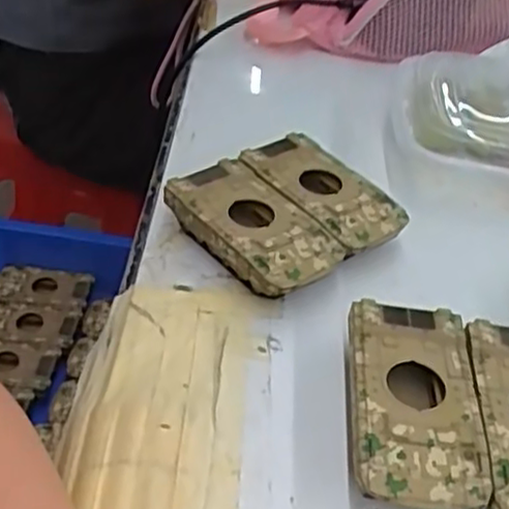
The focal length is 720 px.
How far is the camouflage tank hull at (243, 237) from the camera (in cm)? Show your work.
Edges: (192, 174), (313, 281)
Actual size ≈ 8.6 cm
Size in pixels = √((313 - 192)² + (281 - 174)²) = 162 px
Distance = focal length · actual size / size in pixels = 720 · 8.6 / 162 = 38.2 cm
